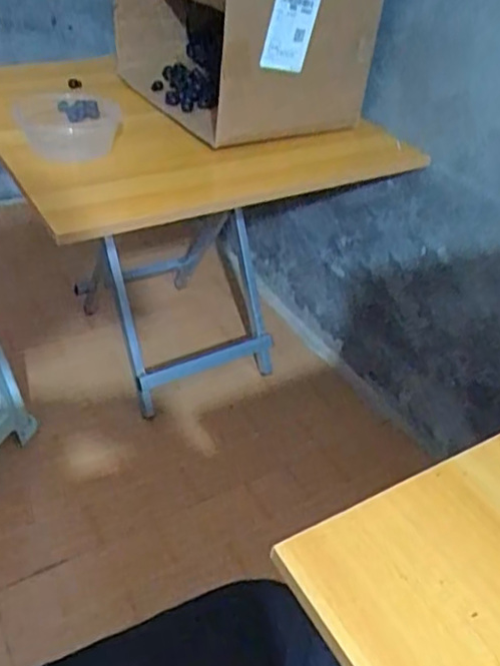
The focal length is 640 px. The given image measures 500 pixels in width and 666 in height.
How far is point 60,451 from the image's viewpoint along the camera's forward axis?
1.117 m

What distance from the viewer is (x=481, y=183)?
0.957m

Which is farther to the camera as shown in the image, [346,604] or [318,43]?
[318,43]

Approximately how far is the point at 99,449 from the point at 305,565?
2.491 ft

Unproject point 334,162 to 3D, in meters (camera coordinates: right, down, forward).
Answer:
(0.125, -0.254, 0.945)

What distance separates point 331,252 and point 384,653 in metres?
0.977

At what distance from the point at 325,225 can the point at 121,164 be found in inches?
20.88

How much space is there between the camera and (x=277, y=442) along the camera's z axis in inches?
46.71

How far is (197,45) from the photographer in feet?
3.883

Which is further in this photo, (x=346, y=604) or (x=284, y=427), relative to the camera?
(x=284, y=427)

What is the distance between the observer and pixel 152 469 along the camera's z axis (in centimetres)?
111.8

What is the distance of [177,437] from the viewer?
1.165 metres

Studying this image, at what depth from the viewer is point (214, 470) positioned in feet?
3.700

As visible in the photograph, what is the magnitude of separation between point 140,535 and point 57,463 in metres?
0.195

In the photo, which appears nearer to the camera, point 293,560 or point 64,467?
point 293,560

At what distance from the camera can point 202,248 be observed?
1.495m

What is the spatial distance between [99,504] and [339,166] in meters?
0.665

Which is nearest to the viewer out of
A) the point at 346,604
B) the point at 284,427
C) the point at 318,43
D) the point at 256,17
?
the point at 346,604

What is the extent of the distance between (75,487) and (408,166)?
0.761 meters

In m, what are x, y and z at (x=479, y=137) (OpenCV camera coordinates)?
(0.336, -0.286, 0.929)

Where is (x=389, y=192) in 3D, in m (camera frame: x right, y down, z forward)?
(0.246, -0.248, 1.125)

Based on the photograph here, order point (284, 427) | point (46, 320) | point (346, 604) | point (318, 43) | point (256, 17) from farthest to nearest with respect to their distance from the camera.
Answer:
point (46, 320) > point (284, 427) > point (318, 43) > point (256, 17) > point (346, 604)

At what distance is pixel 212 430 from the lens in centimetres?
119.0
